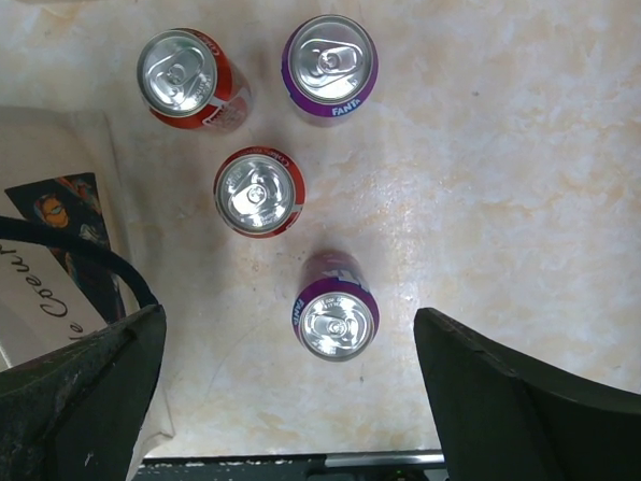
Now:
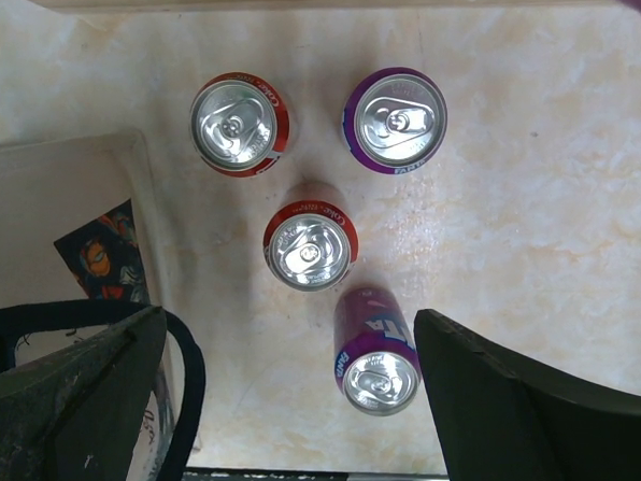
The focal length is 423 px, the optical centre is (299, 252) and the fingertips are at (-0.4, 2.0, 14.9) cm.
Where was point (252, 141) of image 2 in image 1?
[194, 88]
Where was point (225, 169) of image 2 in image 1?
[170, 116]
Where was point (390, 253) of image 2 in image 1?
[349, 217]
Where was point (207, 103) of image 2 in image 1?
[151, 56]
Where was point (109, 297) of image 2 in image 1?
[68, 248]
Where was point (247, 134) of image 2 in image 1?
[189, 82]
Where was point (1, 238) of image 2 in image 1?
out of view
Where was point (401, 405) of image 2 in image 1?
[359, 349]
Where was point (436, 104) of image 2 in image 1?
[364, 45]
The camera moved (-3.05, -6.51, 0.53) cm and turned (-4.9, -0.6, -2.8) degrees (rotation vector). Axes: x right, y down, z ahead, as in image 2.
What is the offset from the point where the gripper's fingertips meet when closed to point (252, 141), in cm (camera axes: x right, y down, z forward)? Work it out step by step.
In image 1: (194, 88)
Lens distortion: small
Corrected for the turn = (194, 88) rotated by (4.9, 0.6, 2.8) degrees = (204, 40)
Shift in y = 40 - 141 = -101 px
Pixels from centre = 40 - 252 = -212 px
Depth = (focal length * move down - pixels from centre * move ahead) / shift = (423 * (-6.51) - (-212) * 0.53) / (-101) = (-2753.73 - (-112.36)) / (-101) = -2641.37 / (-101) = 26.2 cm
Right of the camera = (x - centre x) * depth / focal length = (252 - 299) * 26.2 / 423 = -2.9 cm
Down from the camera = (y - centre y) * depth / focal length = (141 - 252) * 26.2 / 423 = -6.9 cm
From the fingertips = (right, down, depth) - fingertips = (-2.9, -6.9, 26.2) - (-0.4, 2.0, 14.9) = (-2.5, -8.9, 11.3) cm
Between the fingers? no
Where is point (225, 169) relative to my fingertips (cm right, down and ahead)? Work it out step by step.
In image 1: (170, 116)
Lens distortion: small
Corrected for the turn = (170, 116) rotated by (4.9, 0.6, 2.8) degrees = (179, 69)
Shift in y = 69 - 169 = -100 px
Pixels from centre = 69 - 252 = -183 px
Depth = (focal length * move down - pixels from centre * move ahead) / shift = (423 * (-6.51) - (-183) * 0.53) / (-100) = (-2753.73 - (-96.99)) / (-100) = -2656.74 / (-100) = 26.6 cm
Right of the camera = (x - centre x) * depth / focal length = (225 - 299) * 26.6 / 423 = -4.7 cm
Down from the camera = (y - centre y) * depth / focal length = (169 - 252) * 26.6 / 423 = -5.2 cm
From the fingertips = (right, down, depth) - fingertips = (-4.7, -5.2, 26.6) - (-0.4, 2.0, 14.9) = (-4.3, -7.2, 11.7) cm
Between the fingers? no
